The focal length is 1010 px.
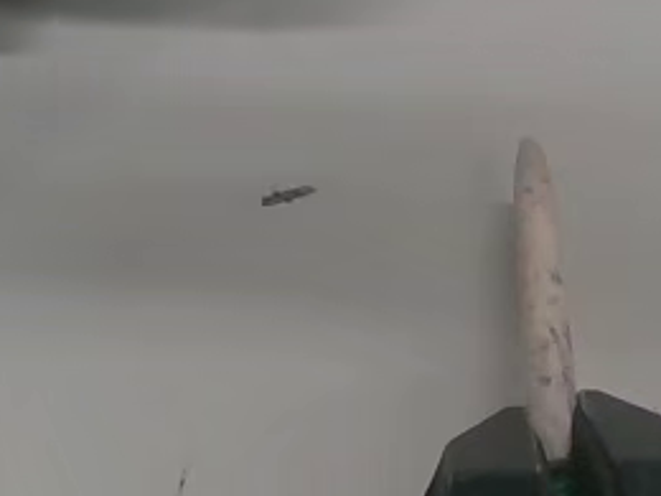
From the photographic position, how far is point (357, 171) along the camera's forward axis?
150mm

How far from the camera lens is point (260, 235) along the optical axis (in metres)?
0.14

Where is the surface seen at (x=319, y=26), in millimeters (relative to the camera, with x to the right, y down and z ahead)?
(-1, -38, 181)

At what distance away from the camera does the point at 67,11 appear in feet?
0.63

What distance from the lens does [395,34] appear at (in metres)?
0.18

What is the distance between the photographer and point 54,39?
0.19m

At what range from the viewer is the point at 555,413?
0.09 m

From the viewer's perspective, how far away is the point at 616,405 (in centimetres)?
8.6

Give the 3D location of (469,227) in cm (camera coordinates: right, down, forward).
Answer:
(1.9, -0.3, 13.8)

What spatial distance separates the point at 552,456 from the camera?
8.7cm

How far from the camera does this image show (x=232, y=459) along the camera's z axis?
0.12 meters
